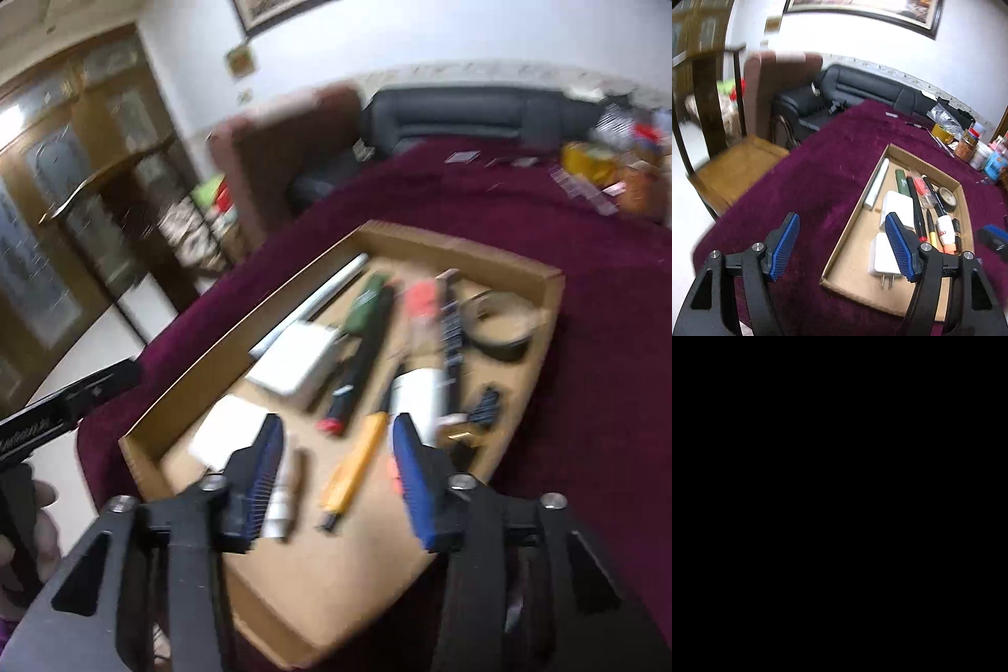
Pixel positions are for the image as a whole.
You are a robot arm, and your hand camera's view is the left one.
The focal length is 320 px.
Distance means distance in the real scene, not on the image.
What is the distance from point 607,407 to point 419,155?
1.900 ft

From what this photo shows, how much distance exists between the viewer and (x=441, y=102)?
1.124 m

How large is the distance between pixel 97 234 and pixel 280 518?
309.0 centimetres

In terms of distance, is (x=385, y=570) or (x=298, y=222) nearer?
(x=385, y=570)

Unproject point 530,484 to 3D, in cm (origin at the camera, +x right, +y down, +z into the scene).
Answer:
(11.0, 8.4, 14.2)

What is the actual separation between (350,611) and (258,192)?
140.1 cm

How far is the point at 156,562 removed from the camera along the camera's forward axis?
0.061 m

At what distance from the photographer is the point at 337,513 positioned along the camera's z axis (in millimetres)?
159

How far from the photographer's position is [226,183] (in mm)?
1237

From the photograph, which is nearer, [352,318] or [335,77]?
[352,318]

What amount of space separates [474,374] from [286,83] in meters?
2.323

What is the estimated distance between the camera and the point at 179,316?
0.348 meters

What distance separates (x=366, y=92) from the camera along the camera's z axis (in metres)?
1.481

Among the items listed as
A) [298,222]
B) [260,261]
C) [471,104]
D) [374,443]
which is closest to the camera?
[374,443]

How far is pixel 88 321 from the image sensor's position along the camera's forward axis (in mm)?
2194

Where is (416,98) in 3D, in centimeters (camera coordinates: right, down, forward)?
(38.8, -115.1, 118.9)

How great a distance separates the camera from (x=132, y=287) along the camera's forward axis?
8.124 ft
